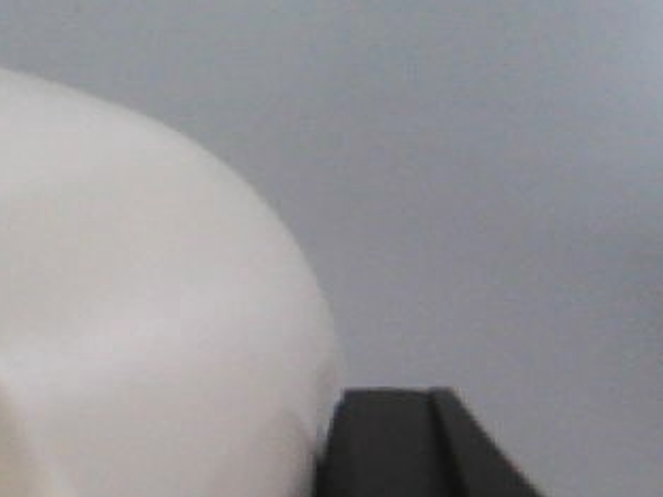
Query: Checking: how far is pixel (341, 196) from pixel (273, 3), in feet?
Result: roughly 1.2 ft
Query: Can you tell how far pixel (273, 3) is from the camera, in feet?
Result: roughly 5.0 ft
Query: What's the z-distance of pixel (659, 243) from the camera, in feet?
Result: roughly 4.2 ft
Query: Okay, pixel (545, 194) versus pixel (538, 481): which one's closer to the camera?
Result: pixel (538, 481)
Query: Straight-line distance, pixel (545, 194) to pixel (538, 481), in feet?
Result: roughly 1.2 ft
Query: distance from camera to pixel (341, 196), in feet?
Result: roughly 4.4 ft
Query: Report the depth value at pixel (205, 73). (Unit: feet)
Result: roughly 4.8 ft
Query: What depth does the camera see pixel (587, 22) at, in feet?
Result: roughly 4.8 ft
